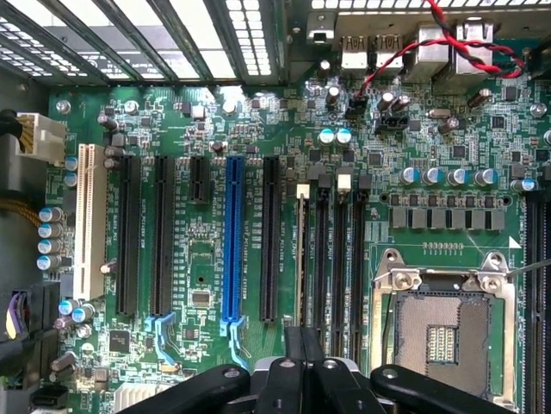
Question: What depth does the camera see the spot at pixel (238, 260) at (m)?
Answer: Approximately 0.18 m.

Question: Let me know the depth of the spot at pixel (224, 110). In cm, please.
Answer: Approximately 19 cm.

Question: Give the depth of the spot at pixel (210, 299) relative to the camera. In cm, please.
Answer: Approximately 19 cm.

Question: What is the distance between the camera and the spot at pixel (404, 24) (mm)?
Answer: Approximately 163 mm.

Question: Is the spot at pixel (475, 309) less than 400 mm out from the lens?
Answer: Yes.

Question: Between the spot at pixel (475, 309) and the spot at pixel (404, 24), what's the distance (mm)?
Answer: Approximately 153 mm.

